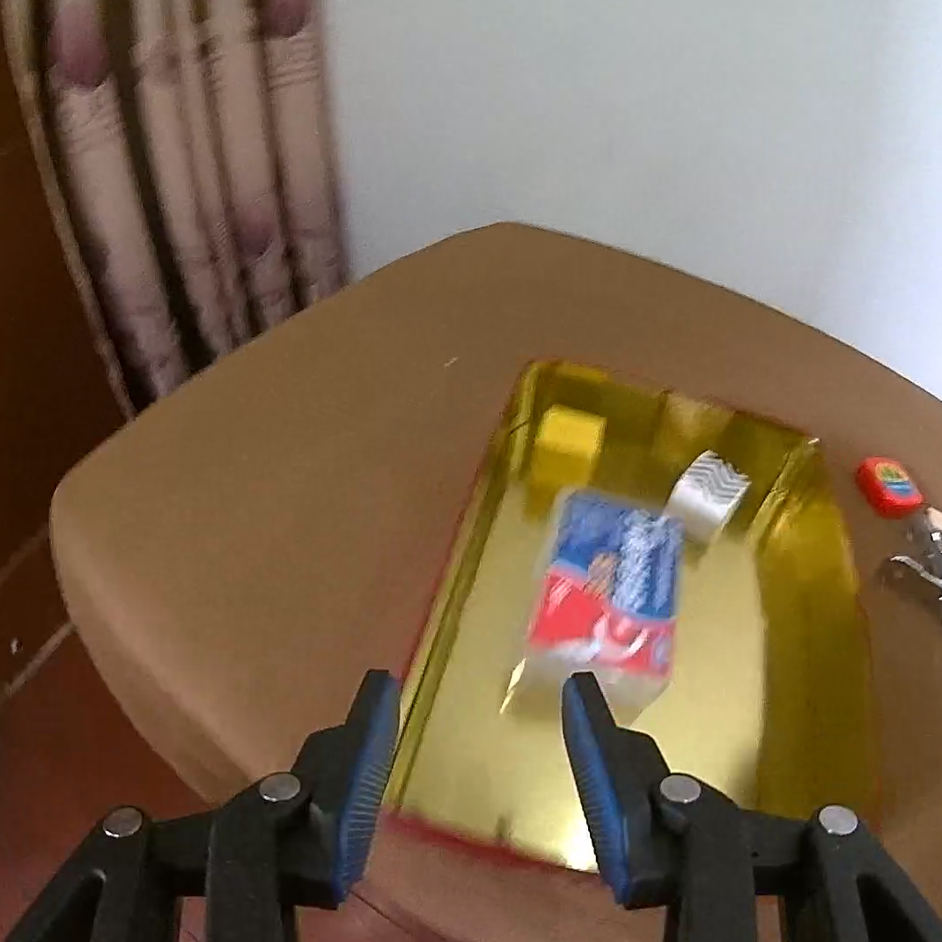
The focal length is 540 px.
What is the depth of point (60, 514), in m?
0.310
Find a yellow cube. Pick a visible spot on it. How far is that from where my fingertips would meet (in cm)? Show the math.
Where the fingertips would meet: pixel (481, 670), depth: about 13.1 cm
Yellow cube: pixel (568, 437), depth: about 29.2 cm
Ahead = object depth - fingertip depth = 29.2 - 13.1 = 16.1 cm
Right of the fingertips: about 4.8 cm
Down from the fingertips: about -8.6 cm
Straight-line distance = sqrt(ahead^2 + right^2 + down^2) = sqrt(16.1^2 + 4.8^2 + (-8.6)^2) = 18.9 cm
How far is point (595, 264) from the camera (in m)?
0.536
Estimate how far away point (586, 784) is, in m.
0.089
